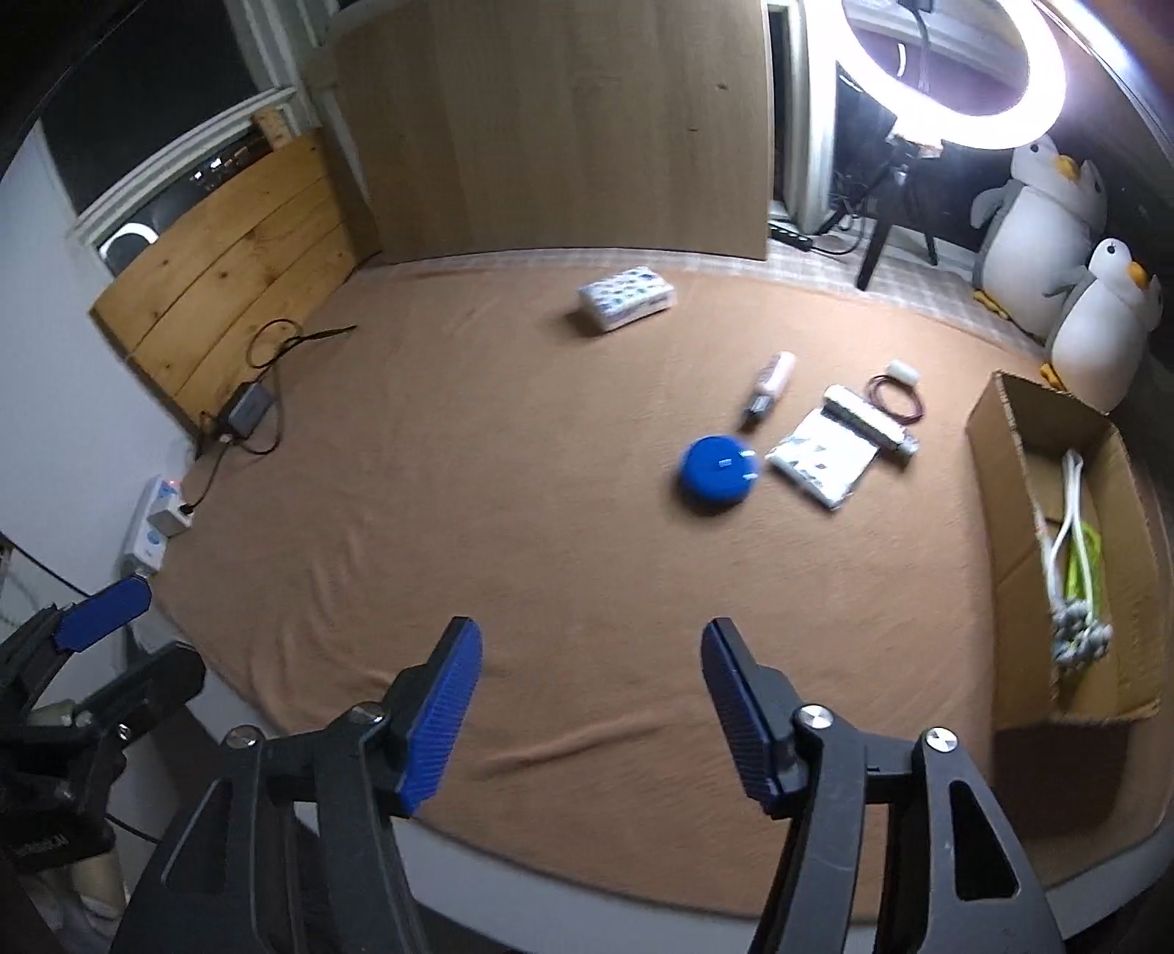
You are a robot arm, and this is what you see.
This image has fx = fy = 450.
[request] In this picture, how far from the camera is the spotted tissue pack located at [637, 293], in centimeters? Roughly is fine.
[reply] Somewhere near 38 cm.
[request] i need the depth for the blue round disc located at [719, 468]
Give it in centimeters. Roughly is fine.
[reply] Estimated at 29 cm.
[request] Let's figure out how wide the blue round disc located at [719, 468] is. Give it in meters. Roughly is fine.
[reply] Close to 0.05 m.
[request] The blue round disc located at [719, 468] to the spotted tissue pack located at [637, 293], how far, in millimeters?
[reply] That's roughly 198 mm.
